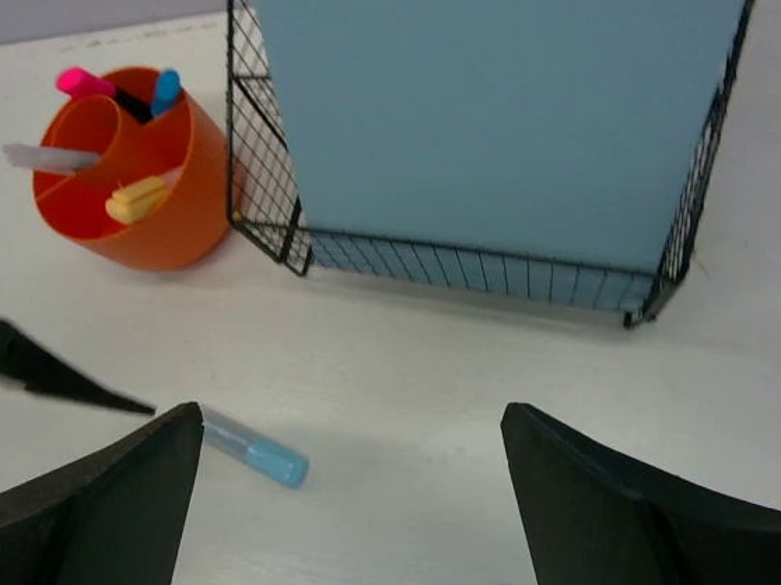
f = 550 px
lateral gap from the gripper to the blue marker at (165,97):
left 135 mm
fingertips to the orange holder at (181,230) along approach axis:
260 mm
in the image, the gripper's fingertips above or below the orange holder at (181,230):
below
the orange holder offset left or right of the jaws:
left 132 mm
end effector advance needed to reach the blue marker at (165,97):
311 mm
